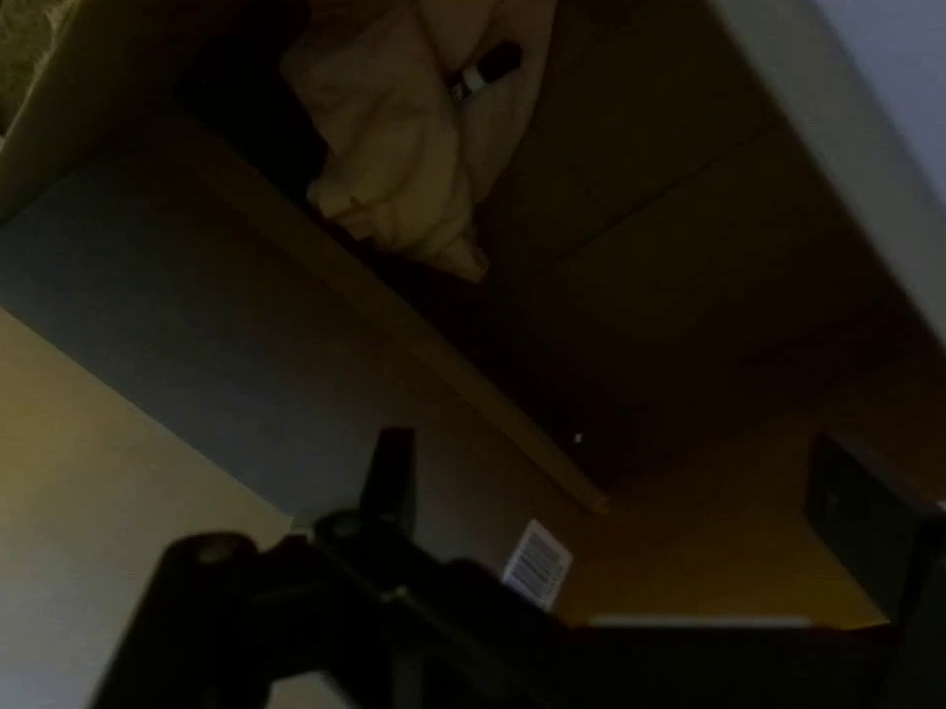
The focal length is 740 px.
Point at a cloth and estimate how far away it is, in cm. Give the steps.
Pixel: (402, 117)
Opposite edges: (286, 81), (522, 137)
Apparent size = √((522 - 286)² + (137 - 81)²) = 243 px
Actual size ≈ 16.6 cm
Depth = focal length · actual size / apparent size = 740 · 16.6 / 243 = 50.6 cm
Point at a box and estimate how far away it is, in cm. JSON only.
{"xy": [172, 318], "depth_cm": 44.1}
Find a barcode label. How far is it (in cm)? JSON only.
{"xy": [536, 565], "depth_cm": 59.9}
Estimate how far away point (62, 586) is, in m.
1.163
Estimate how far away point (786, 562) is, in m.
0.478
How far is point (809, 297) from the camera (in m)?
0.572
